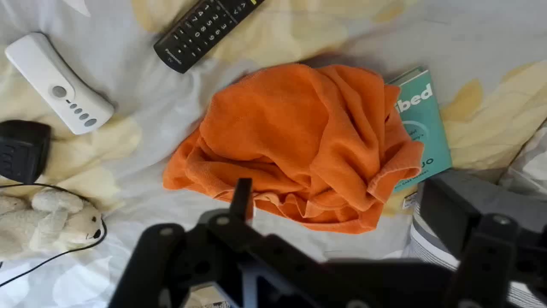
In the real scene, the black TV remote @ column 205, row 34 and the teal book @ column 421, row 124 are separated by 38 cm, point to point.
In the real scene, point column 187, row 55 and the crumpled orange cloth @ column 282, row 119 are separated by 15 cm, point to point.
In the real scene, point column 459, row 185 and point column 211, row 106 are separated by 49 cm, point to point.
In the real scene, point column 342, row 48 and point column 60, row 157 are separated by 45 cm, point to point.
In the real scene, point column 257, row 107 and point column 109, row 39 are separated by 20 cm, point to point.
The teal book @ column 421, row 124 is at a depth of 54 cm.
